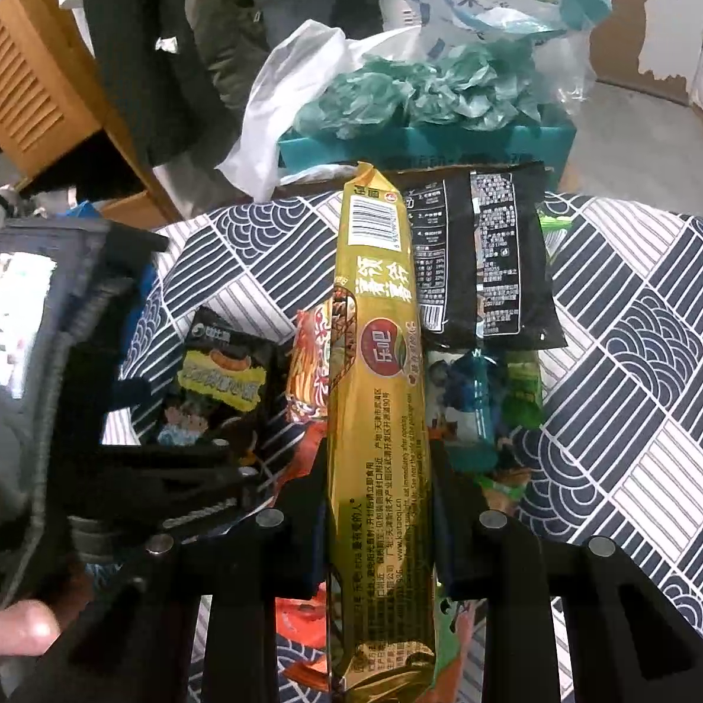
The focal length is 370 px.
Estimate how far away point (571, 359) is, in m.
0.214
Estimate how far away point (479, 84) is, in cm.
26.5
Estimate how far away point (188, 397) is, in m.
0.208
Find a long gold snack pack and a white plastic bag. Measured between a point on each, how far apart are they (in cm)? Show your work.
Long gold snack pack: at (382, 658), depth ~ 6.7 cm
White plastic bag: at (300, 67), depth ~ 32.6 cm
Offset in the image plane ~ 43.1 cm
Depth offset = 32.6 - 6.7 = 25.9 cm
Straight-line distance = sqrt(offset in the image plane**2 + depth offset**2) = sqrt(43.1**2 + 25.9**2) = 50.3 cm
